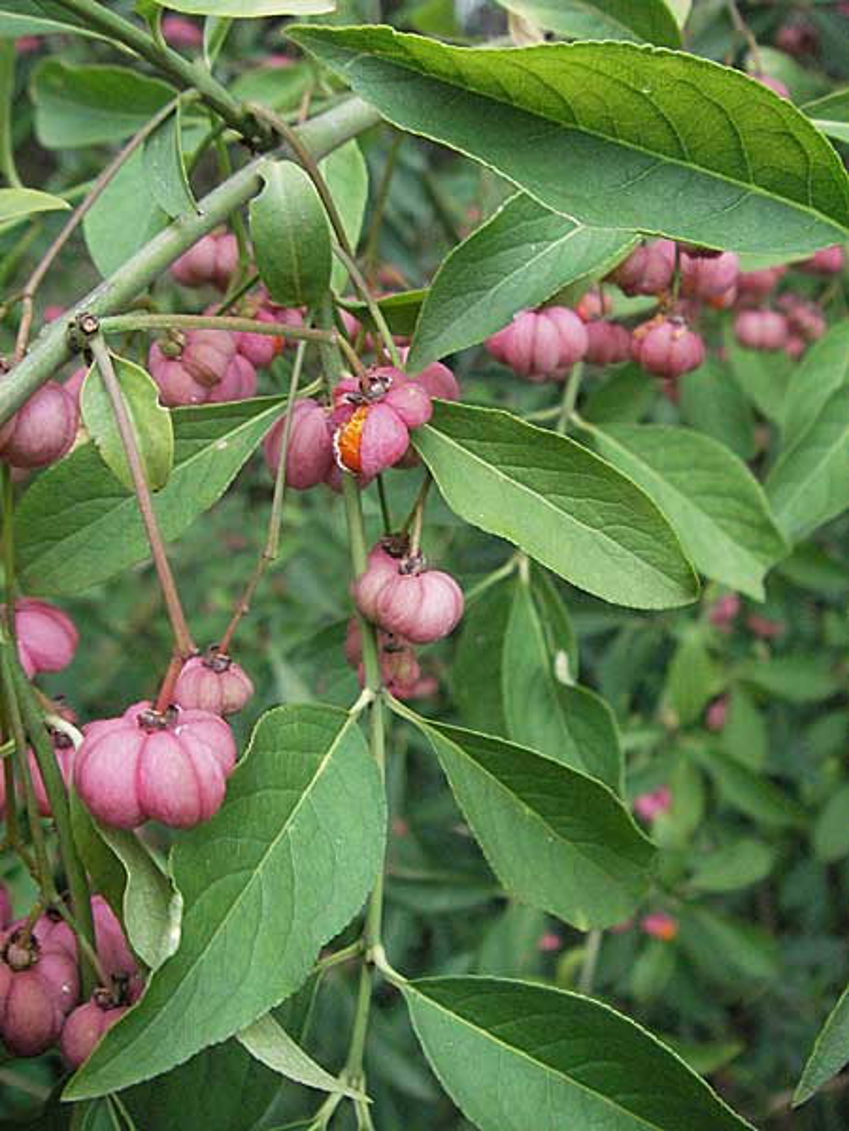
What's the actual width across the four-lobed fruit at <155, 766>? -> 0.6 in
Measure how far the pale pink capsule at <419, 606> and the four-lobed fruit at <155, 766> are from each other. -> 1.5 in
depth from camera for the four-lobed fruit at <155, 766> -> 8.7 in
